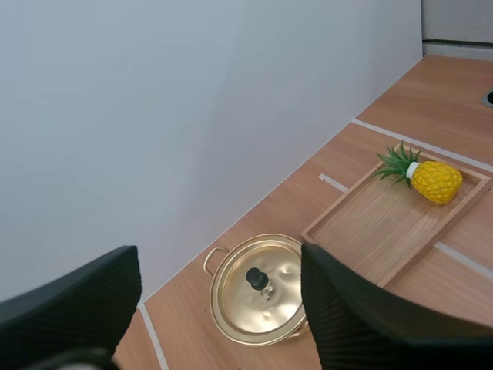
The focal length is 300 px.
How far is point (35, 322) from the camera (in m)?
0.064
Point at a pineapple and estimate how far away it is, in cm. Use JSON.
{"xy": [435, 181], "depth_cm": 44.1}
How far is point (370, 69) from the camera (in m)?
0.659
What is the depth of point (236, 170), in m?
0.581
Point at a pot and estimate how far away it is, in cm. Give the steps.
Pixel: (262, 296)
Edge pixels: (253, 237), (259, 345)
Size in pixels = √((259 − 253)² + (345 − 237)²) = 108 px
Real size ≈ 16.3 cm
Depth = focal length × real size / size in pixels = 300 × 16.3 / 108 = 45.3 cm
